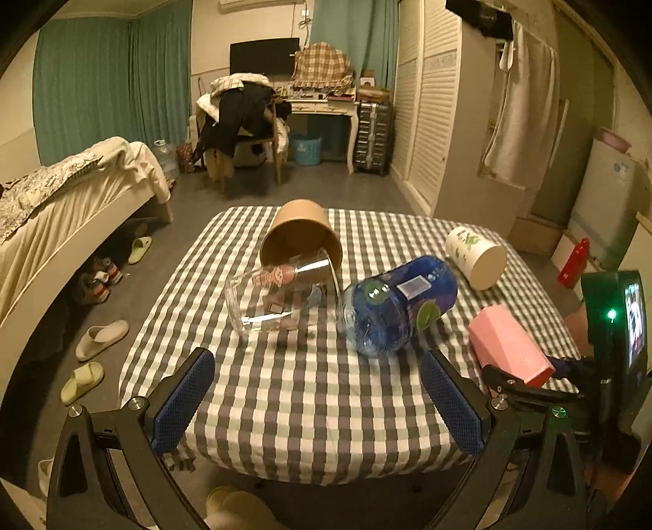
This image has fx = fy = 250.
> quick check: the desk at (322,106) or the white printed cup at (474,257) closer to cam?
white printed cup
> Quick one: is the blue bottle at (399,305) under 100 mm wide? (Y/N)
Y
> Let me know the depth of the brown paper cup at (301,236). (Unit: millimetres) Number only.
268
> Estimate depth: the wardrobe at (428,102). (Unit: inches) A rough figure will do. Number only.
51
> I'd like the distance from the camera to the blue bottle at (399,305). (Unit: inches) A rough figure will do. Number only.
7
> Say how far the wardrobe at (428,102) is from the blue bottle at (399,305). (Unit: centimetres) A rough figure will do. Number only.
181
